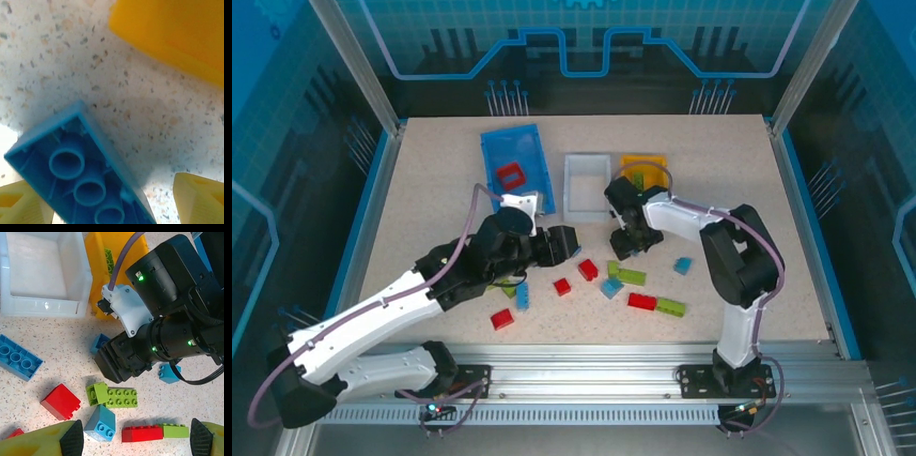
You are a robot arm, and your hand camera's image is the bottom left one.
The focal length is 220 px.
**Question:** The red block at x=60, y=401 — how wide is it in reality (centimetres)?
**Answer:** 4.2 centimetres

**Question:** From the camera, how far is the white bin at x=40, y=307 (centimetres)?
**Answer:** 30.4 centimetres

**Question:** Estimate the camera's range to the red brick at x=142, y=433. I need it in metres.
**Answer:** 0.347 metres

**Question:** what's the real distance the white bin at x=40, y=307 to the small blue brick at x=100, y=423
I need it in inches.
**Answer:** 7.3 inches

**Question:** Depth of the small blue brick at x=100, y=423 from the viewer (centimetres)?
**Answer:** 30.4 centimetres

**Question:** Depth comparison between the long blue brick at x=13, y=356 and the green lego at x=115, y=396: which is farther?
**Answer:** the green lego

